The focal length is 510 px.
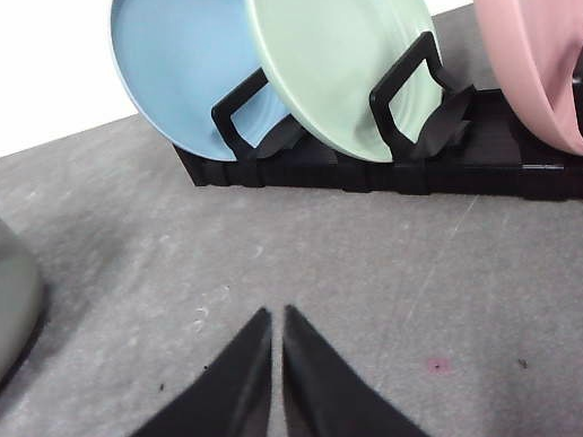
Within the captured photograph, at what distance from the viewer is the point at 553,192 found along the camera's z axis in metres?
0.311

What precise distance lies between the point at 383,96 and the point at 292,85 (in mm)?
65

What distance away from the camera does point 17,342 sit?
35.5 centimetres

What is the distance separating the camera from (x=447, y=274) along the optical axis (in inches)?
11.69

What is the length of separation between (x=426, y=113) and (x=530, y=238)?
0.155 meters

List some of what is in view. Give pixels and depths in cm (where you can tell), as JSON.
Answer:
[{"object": "blue plate", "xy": [182, 45], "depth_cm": 47.4}, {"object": "pink plate", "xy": [537, 29]}, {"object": "green plate", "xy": [339, 38], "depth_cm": 39.4}]

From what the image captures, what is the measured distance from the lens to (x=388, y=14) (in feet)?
1.425

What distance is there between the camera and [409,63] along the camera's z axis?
380 millimetres

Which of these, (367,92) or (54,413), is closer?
(54,413)

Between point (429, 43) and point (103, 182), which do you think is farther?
point (103, 182)

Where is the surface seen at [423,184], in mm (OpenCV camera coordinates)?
(92, -24, 361)

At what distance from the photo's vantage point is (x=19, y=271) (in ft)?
1.222

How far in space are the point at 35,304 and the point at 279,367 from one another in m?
0.330

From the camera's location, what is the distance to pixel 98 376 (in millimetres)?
332

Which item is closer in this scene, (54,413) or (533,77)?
(533,77)

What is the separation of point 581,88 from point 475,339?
14.2 cm

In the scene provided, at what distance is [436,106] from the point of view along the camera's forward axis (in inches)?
16.57

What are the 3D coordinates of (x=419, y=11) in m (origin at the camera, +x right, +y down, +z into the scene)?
(0.109, -0.176, 0.435)
